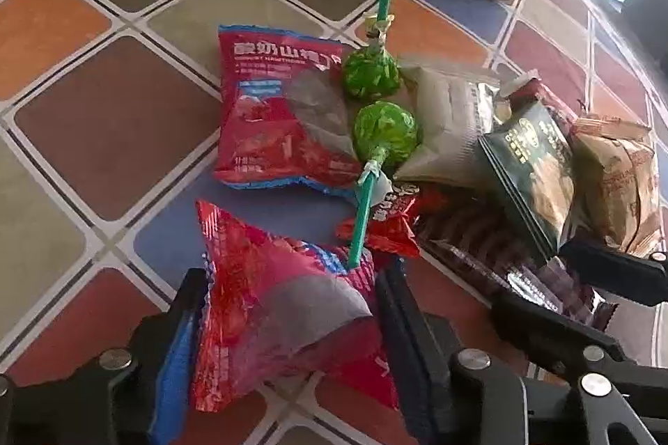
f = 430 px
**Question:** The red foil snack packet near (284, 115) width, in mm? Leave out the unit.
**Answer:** 47

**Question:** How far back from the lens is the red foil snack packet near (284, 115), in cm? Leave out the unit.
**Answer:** 15.3

